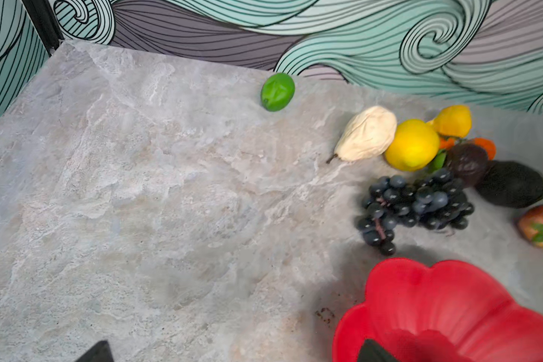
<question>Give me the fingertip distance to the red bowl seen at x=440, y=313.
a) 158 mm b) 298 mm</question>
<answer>b</answer>
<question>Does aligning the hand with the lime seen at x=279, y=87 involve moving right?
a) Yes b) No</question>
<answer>a</answer>
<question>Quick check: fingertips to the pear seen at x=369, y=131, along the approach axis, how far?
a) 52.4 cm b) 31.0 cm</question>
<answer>b</answer>
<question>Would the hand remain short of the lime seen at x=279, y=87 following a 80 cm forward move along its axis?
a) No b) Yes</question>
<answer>a</answer>
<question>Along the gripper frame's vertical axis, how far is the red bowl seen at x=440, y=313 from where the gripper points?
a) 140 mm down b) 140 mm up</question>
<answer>a</answer>
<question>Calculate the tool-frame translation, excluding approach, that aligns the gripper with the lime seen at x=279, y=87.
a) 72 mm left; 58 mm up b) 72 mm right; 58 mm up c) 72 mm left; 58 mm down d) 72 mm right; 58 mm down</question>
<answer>b</answer>
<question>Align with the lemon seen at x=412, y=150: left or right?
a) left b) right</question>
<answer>b</answer>
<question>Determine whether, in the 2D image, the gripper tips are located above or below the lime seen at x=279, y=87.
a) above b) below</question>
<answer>b</answer>
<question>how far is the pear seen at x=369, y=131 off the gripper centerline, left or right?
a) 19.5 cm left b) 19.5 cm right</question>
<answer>b</answer>
